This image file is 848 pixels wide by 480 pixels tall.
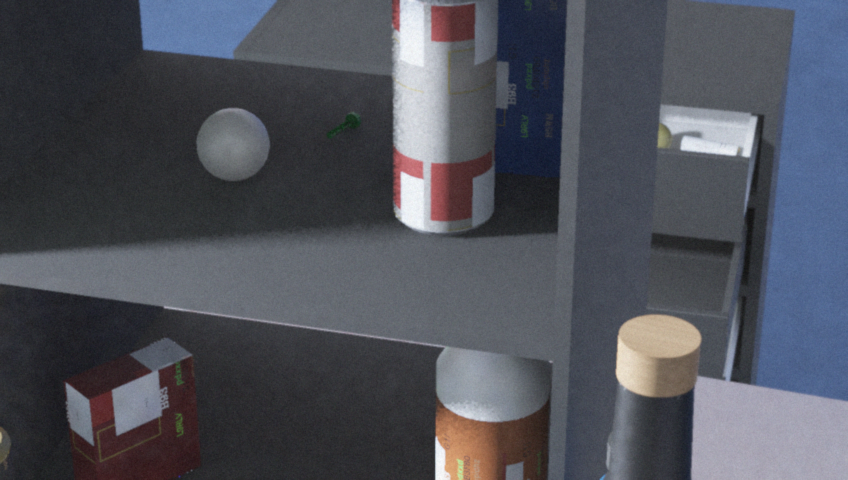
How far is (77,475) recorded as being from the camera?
105.6cm

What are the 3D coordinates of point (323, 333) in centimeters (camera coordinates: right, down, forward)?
(-6.8, 6.3, 122.6)

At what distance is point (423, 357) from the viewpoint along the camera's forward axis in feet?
3.933

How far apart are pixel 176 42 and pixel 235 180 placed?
2979 mm

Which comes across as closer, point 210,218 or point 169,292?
point 169,292

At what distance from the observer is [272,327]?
4.043 feet

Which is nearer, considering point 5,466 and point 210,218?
point 5,466

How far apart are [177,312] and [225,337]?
4.9 cm

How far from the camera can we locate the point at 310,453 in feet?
3.618

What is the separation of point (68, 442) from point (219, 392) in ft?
0.340

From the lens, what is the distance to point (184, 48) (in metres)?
3.882

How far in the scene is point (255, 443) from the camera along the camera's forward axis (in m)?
1.112

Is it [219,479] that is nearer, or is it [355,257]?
[355,257]

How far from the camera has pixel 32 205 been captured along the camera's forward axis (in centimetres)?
97.2

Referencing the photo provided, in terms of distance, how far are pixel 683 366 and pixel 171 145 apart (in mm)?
462

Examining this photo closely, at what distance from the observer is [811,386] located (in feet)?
8.929

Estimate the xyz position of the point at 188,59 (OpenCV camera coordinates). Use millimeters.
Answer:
(-150, -115, 1148)
